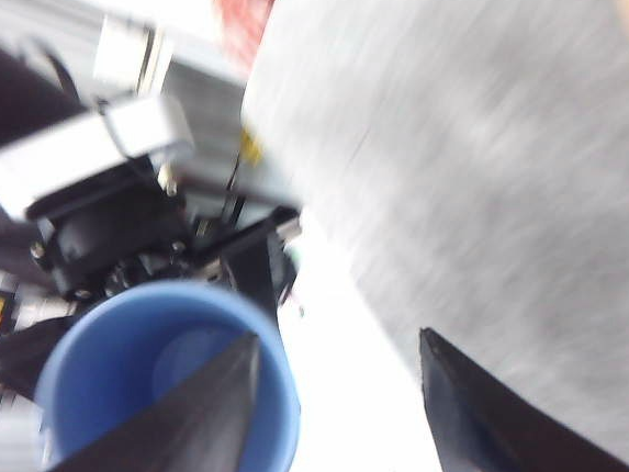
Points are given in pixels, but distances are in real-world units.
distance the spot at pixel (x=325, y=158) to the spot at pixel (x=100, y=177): 12.8 in
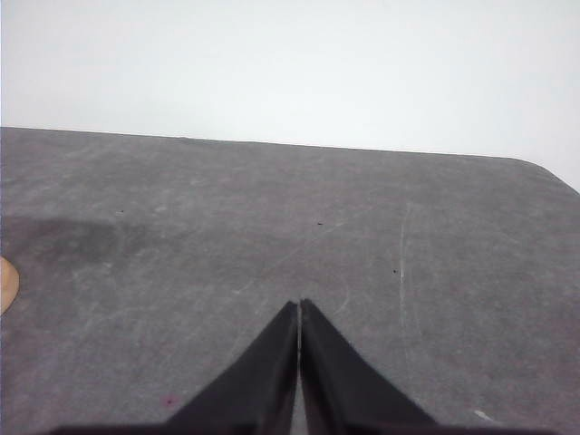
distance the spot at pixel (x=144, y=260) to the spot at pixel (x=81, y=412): 6.4 in
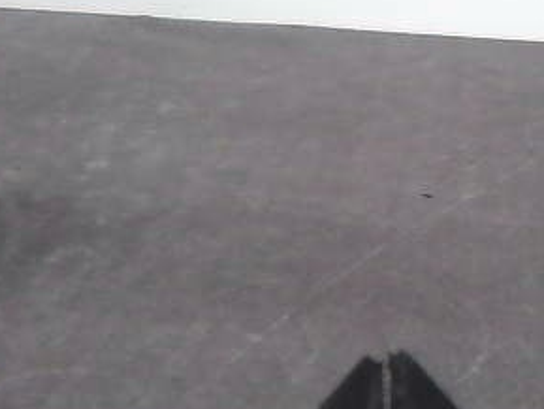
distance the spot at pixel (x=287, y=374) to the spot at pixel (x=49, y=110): 11.8 in
